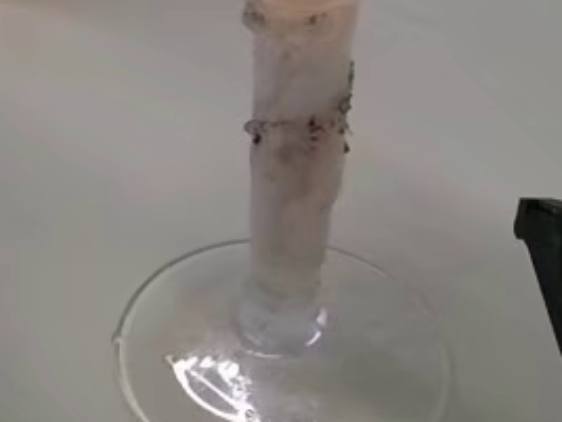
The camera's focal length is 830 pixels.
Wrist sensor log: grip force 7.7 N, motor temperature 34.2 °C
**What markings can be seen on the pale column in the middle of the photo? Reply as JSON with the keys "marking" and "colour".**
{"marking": "rough, speckled bands", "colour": "dark brown"}

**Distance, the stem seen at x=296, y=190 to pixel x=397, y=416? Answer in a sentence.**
The segment joining the stem seen at x=296, y=190 and pixel x=397, y=416 has a length of 5.2 cm.

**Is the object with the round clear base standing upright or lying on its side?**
It is standing upright on its base.

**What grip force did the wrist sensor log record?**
7.7 N

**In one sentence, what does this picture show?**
A whitish column with dark speckled bands rises from a clear round base on a plain pale surface, with a black object at the right edge.

